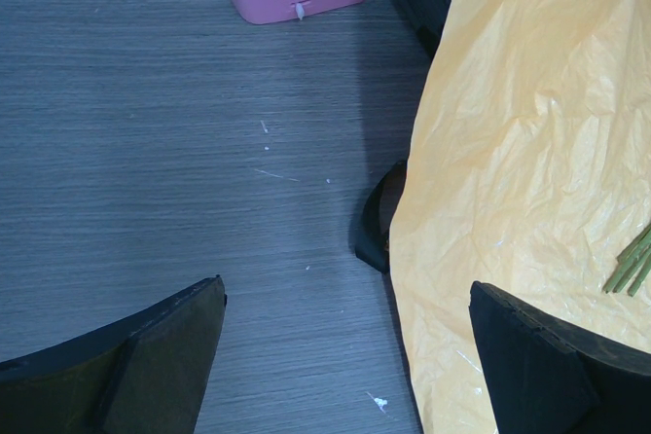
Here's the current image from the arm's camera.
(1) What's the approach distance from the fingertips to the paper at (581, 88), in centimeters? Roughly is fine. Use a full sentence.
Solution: Along the tool axis, the paper at (581, 88) sits beyond the tool tip by 23 centimeters.
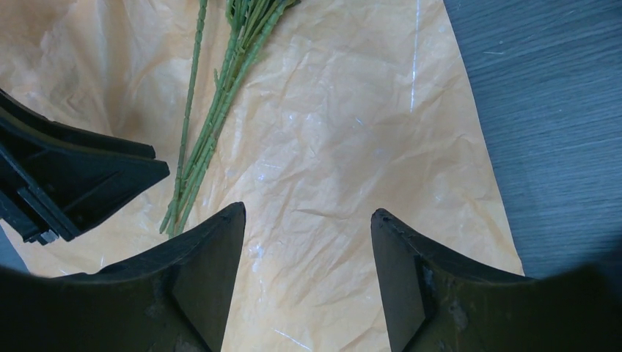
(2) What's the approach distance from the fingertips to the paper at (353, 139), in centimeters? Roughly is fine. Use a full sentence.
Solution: Along the tool axis, the paper at (353, 139) sits beyond the tool tip by 10 centimeters.
